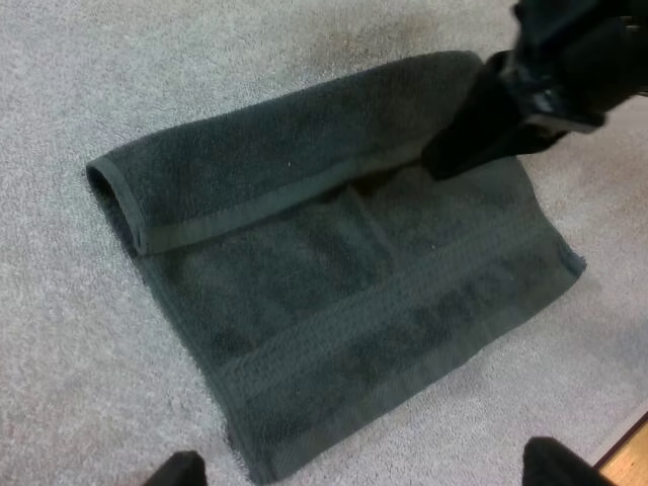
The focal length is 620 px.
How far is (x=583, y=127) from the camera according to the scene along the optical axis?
0.285 metres

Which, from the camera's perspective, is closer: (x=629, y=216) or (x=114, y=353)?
(x=114, y=353)

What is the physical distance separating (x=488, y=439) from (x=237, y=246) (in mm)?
186

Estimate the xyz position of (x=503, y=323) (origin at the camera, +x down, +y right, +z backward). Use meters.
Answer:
(0.045, 0.107, -0.398)

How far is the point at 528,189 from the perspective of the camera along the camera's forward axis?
17.27 inches

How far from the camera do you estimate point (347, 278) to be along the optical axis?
0.363 meters

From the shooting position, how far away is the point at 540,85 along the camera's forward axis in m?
0.272

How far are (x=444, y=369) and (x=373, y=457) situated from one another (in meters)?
0.070

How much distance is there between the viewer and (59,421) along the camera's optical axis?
277 mm

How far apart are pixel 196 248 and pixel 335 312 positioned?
0.283 ft

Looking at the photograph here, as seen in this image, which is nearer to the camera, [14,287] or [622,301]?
[14,287]

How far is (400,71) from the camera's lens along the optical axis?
0.398 metres

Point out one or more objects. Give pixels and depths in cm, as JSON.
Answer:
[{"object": "towel", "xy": [334, 285], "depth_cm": 35.8}]

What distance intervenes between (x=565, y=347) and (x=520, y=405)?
5.6 centimetres

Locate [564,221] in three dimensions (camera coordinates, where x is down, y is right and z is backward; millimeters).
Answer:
(-24, 163, -446)

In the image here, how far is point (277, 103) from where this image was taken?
1.176 feet

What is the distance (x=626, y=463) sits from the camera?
0.395 meters
